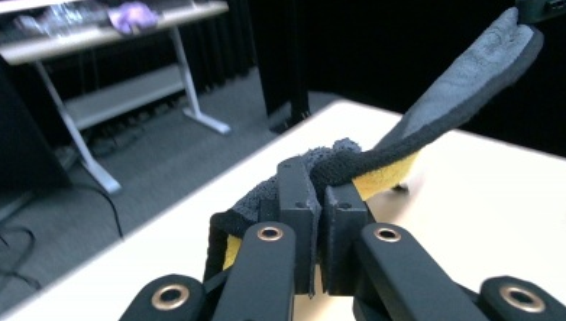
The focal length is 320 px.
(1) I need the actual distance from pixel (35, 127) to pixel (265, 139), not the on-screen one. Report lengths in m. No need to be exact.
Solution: Approximately 1.16 metres.
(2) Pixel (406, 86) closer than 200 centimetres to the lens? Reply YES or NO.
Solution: YES
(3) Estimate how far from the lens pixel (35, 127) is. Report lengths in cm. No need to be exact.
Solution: 133 centimetres.
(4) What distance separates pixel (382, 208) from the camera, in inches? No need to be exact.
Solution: That's 18 inches.
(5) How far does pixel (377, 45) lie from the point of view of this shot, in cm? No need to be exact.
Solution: Somewhere near 127 centimetres.
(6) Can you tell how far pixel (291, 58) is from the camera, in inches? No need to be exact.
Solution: Somewhere near 65 inches.
